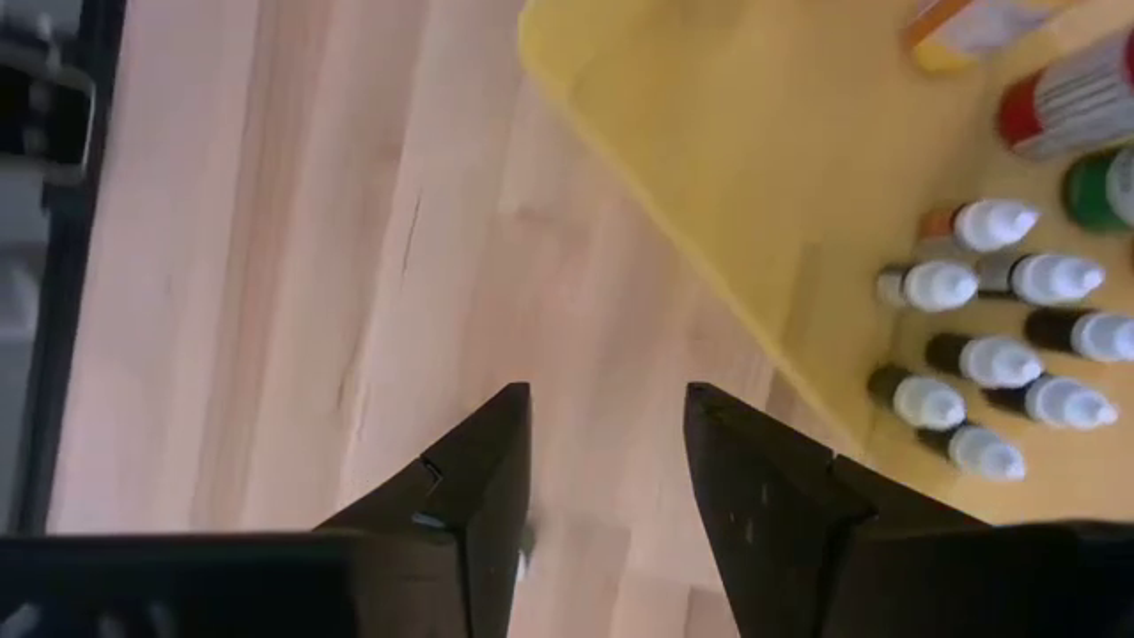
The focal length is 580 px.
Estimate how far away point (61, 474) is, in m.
0.276
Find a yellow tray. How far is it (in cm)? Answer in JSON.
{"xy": [785, 142], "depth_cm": 23.9}
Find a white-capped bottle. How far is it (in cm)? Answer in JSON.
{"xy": [931, 286], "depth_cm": 19.9}
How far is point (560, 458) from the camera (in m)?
0.254
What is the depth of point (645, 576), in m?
0.254
